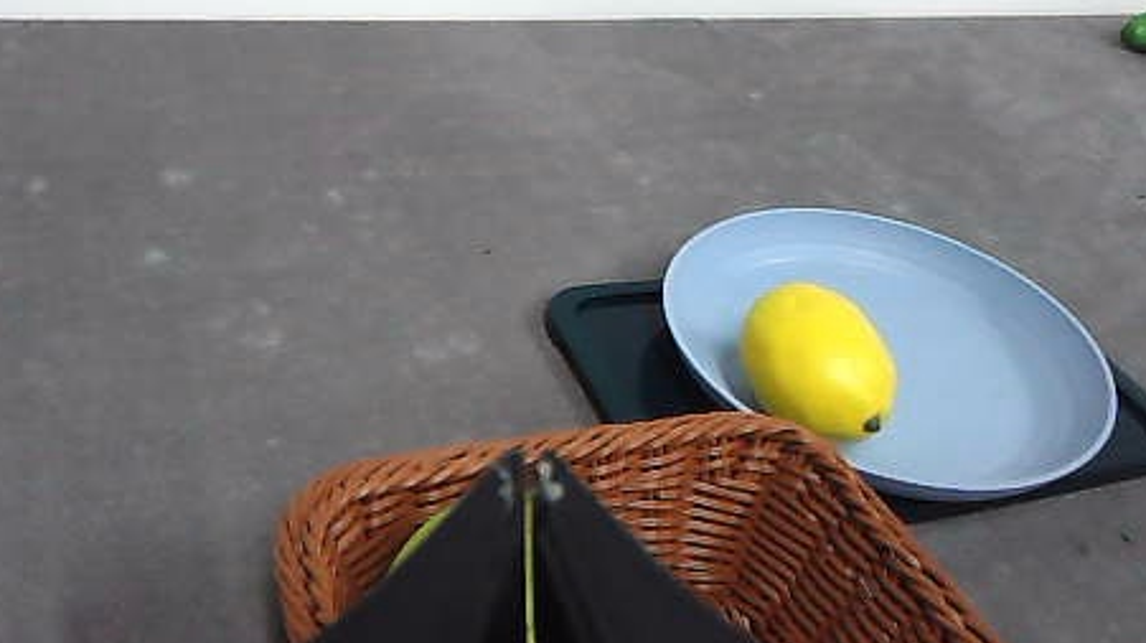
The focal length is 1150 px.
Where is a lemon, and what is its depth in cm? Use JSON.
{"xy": [819, 364], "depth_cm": 46.7}
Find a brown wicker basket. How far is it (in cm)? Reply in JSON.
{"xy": [750, 509], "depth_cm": 41.1}
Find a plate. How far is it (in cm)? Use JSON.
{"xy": [1004, 402], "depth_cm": 54.4}
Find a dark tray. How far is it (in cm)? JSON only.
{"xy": [608, 331], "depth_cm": 54.7}
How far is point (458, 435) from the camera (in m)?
0.474
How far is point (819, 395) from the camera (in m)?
0.465
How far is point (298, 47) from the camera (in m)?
0.753
